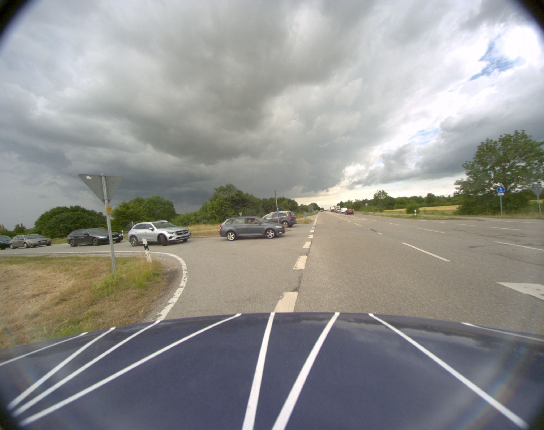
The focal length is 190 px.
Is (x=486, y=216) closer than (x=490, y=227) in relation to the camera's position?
No

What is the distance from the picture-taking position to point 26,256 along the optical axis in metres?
14.1

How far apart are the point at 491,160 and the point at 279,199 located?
5053 cm

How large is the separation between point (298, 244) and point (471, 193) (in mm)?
23514

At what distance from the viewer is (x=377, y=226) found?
1626 cm

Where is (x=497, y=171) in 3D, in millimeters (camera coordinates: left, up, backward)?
(-23382, 4797, -19907)

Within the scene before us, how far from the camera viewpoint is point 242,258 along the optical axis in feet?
24.4

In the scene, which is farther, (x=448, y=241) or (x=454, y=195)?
(x=454, y=195)

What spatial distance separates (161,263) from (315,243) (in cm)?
690

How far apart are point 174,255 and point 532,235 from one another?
54.9 ft

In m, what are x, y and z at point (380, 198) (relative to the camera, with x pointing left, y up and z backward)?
(-30.04, 5.32, -53.49)

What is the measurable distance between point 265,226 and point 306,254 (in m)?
4.77

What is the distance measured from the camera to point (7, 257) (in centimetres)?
1394

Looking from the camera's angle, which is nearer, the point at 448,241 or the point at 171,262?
the point at 171,262

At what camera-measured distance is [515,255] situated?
5785 millimetres

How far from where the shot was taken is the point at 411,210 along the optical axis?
3809 centimetres

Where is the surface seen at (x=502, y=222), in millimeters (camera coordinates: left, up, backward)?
(-17950, -400, -14956)

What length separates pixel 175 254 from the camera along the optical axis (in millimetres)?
9666

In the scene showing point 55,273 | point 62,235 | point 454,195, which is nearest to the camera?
point 55,273

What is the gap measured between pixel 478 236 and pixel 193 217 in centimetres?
3946

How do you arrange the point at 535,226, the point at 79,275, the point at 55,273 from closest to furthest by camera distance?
the point at 79,275 → the point at 55,273 → the point at 535,226

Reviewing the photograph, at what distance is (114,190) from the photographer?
4848mm

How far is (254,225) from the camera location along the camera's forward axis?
13.0 meters
